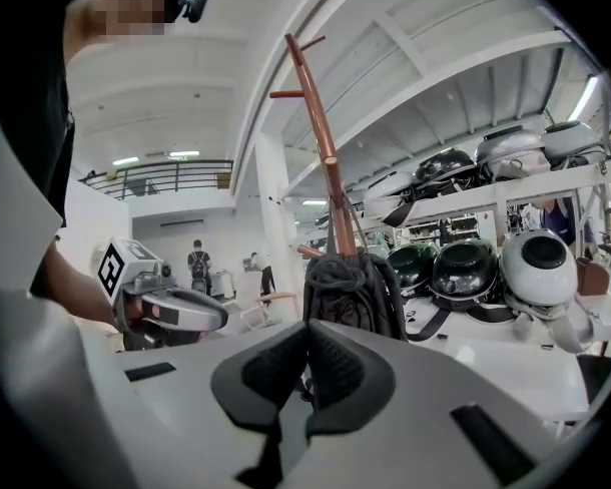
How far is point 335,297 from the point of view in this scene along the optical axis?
0.573 ft

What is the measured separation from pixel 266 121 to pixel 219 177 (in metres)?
3.07

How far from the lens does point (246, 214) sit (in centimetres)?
428.0

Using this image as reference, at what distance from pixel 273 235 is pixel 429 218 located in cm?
126.2

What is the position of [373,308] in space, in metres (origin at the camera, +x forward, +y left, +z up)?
(0.164, -0.080, -0.076)

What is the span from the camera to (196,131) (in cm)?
330.5

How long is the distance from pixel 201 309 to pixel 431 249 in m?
1.03

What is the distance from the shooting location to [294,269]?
1.49m

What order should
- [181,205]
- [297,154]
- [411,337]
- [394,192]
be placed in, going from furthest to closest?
1. [181,205]
2. [297,154]
3. [394,192]
4. [411,337]

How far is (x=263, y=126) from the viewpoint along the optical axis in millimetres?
1348

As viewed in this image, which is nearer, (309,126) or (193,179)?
(309,126)

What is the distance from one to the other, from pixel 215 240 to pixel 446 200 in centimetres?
449.9

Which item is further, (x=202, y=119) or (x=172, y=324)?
(x=202, y=119)

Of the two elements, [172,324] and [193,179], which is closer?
[172,324]

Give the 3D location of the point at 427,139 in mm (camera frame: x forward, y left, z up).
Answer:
(674, -744, 645)

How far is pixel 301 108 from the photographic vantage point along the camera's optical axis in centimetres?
144.9

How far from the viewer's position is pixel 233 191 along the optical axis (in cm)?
350.9

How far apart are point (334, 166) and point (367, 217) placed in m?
0.46

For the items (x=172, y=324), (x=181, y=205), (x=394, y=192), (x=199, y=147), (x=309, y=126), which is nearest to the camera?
(x=172, y=324)

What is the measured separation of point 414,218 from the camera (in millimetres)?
459

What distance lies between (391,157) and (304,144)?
5.577 feet

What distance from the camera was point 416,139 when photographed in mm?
679

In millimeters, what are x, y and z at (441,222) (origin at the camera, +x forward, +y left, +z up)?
(3449, -3847, 620)
